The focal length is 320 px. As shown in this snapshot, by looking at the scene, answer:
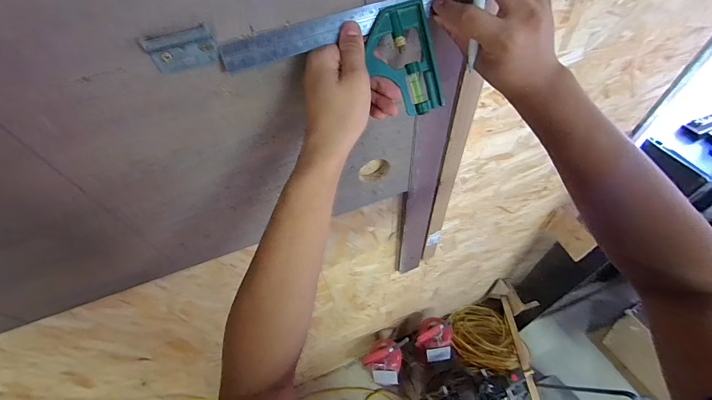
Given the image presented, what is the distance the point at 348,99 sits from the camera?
0.280 meters

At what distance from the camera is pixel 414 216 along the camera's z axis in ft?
2.162

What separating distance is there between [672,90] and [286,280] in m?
0.880

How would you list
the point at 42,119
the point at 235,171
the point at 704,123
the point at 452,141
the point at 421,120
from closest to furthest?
the point at 42,119 → the point at 235,171 → the point at 421,120 → the point at 452,141 → the point at 704,123

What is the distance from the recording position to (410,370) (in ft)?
4.974

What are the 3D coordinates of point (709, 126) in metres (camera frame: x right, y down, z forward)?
(0.749, -0.156, 0.675)

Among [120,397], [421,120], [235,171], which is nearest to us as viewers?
[235,171]

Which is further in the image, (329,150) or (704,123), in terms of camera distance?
(704,123)

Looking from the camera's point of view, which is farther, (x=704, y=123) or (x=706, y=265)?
(x=704, y=123)

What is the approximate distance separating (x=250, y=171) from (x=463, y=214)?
0.557m

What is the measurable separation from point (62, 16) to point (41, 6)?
1.1 cm

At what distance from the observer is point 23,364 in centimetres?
58.7

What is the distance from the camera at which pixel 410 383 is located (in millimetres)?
1483

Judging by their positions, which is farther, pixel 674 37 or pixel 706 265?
pixel 674 37

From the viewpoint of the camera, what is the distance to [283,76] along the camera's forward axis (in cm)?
32.1

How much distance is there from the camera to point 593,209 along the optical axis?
1.120 ft

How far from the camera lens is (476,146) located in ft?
1.942

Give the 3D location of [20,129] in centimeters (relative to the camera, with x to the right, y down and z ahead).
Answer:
(-28.9, -6.1, 27.4)

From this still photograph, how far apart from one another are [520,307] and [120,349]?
1446mm

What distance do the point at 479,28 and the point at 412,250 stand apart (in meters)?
0.591

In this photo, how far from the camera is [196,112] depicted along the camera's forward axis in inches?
12.64

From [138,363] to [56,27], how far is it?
2.572 ft

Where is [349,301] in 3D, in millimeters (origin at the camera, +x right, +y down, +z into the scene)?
(-18, 296, 930)
